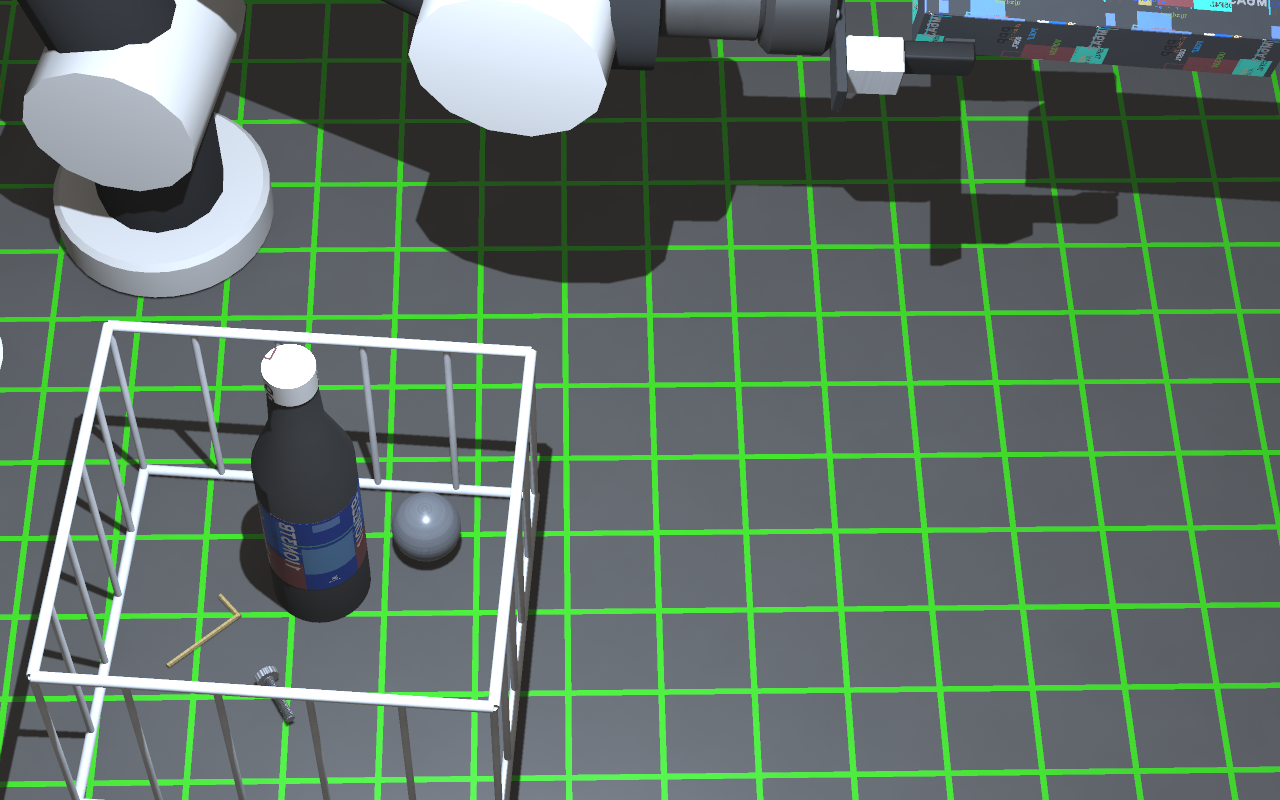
Distance of the surface at x=507, y=722 from the lens (feet)?
Answer: 5.0
Distance of the ball @ x=426, y=526 from the lens (feet)?
Answer: 5.3
Distance of the hex key @ x=210, y=634 from the lens (feet)?
Answer: 5.3
Distance of the bolt @ x=269, y=679 from the lens (feet)?
Answer: 5.2
Distance of the surface at x=52, y=109 from the lens (feet)?
Answer: 5.3
